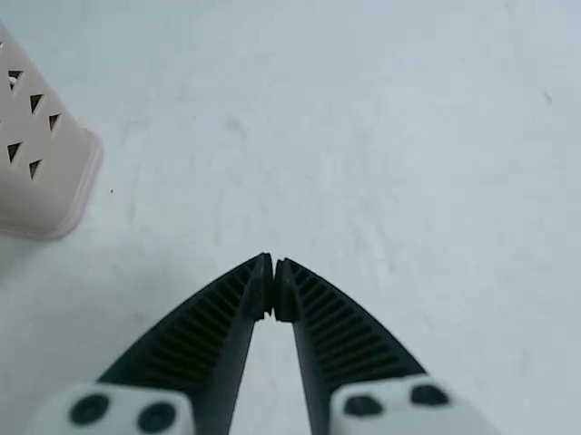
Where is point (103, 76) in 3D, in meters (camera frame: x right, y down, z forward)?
(-0.129, -0.092, 0.268)

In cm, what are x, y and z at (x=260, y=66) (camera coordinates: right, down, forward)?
(-2.6, -10.0, 27.2)

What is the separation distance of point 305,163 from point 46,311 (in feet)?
0.53

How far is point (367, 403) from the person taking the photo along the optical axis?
0.252 ft

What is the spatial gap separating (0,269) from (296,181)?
168 millimetres

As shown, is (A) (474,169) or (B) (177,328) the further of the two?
(A) (474,169)

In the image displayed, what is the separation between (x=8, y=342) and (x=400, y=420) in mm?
215

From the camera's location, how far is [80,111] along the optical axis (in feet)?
0.85

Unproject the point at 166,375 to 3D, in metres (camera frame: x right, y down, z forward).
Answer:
(-0.028, 0.033, 0.086)

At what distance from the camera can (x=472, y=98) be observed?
0.26 meters

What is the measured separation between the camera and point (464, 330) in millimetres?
210

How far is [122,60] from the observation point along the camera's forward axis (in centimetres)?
27.3

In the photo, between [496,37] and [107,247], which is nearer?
[107,247]

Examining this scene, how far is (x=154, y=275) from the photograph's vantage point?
0.22m

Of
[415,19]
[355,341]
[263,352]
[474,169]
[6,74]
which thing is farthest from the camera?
[415,19]

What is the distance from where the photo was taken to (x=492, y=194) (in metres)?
0.24

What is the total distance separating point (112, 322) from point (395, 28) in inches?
10.11

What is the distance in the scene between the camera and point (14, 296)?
216mm

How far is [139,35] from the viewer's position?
28.1 cm

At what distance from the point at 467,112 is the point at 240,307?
8.39 inches

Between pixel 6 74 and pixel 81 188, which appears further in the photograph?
pixel 81 188

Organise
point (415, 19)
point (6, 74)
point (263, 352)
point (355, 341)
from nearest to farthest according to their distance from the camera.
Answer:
1. point (355, 341)
2. point (6, 74)
3. point (263, 352)
4. point (415, 19)

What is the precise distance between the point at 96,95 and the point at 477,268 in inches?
9.93
